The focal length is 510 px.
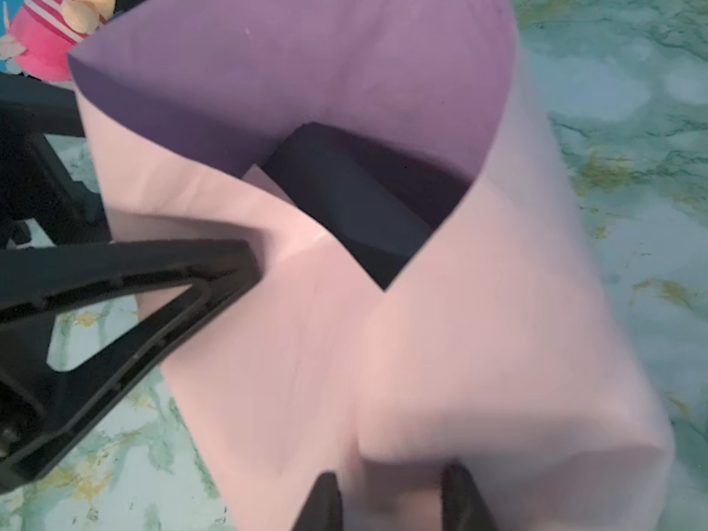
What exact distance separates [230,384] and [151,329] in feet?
0.083

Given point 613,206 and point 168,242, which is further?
point 613,206

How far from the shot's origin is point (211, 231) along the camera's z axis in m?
0.139

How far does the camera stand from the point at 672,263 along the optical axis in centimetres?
21.2

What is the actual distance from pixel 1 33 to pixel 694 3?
68.1cm

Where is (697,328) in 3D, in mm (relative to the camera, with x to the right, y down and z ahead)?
(140, 23, 202)

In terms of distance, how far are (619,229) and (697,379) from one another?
6.6 cm

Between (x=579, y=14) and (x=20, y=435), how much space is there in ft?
0.998

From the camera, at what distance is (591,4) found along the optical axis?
0.268 m

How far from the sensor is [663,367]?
203 mm

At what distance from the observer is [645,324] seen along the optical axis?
0.211 meters

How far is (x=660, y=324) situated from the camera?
8.19 inches

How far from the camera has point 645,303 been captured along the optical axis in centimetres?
21.3

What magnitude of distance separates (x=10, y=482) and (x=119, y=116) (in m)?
0.092

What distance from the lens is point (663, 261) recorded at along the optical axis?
0.214 m

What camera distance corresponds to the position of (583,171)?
0.794 ft

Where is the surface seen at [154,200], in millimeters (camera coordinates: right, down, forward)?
(-52, -17, 135)

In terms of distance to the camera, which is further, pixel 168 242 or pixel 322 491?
pixel 168 242

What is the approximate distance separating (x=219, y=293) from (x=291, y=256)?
0.022 metres

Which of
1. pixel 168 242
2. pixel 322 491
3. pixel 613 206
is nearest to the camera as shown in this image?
pixel 322 491

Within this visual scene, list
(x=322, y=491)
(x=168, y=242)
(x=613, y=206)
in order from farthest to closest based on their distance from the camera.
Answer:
(x=613, y=206) → (x=168, y=242) → (x=322, y=491)

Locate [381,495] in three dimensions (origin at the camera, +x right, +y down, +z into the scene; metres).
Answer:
(0.006, 0.042, 0.105)

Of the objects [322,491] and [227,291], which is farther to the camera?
[227,291]
